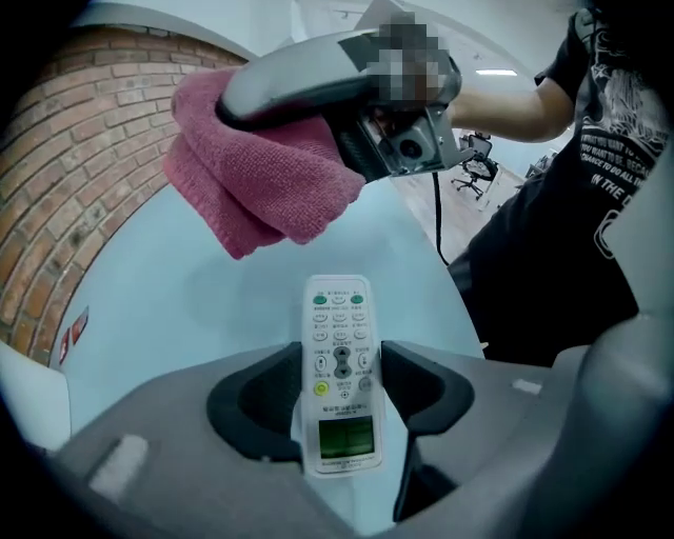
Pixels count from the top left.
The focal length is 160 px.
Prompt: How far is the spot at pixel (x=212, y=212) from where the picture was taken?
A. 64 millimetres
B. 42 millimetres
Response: A. 64 millimetres

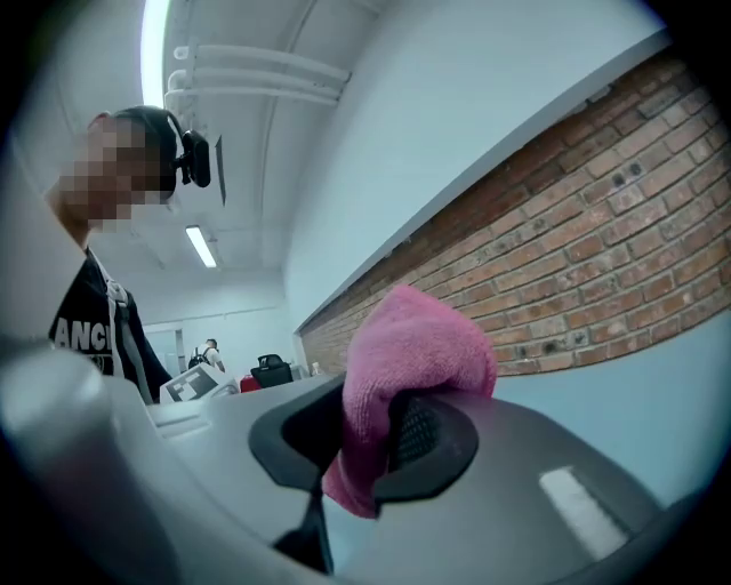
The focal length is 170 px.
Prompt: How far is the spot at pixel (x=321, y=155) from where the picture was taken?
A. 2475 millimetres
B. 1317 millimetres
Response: B. 1317 millimetres

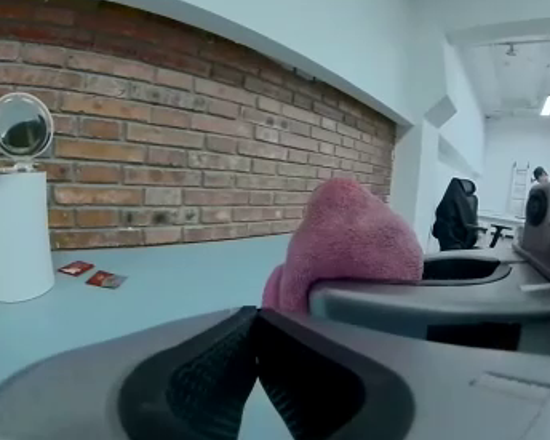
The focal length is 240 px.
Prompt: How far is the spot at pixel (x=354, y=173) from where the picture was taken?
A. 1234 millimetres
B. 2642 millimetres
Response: A. 1234 millimetres

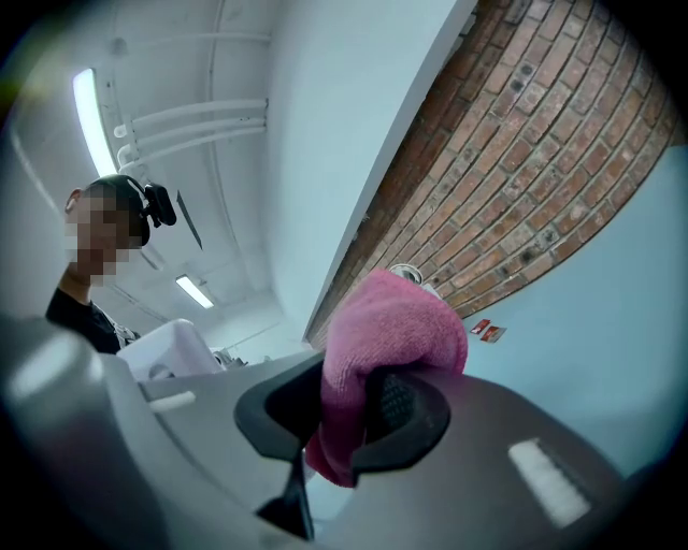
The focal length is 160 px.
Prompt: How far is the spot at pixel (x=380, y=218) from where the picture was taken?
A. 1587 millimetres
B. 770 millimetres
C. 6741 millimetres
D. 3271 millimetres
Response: B. 770 millimetres

